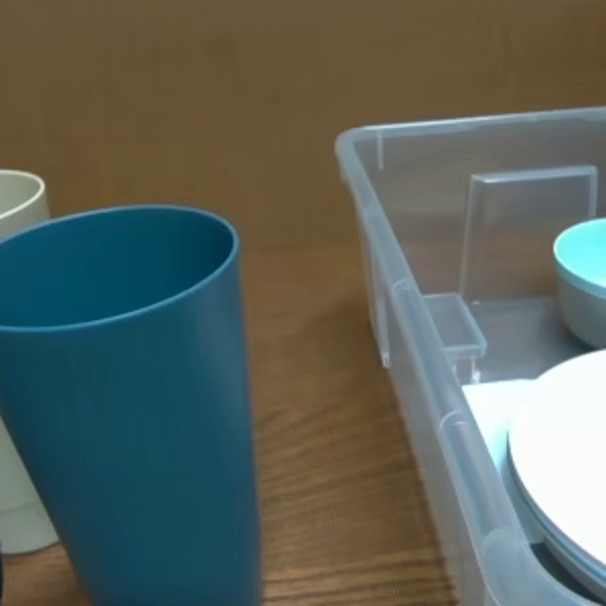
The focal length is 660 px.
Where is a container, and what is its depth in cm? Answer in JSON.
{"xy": [473, 185], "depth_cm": 45.7}
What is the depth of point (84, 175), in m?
0.57
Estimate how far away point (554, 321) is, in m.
0.47
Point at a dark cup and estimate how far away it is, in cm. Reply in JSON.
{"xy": [130, 347], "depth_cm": 17.5}
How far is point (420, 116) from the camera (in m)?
0.58
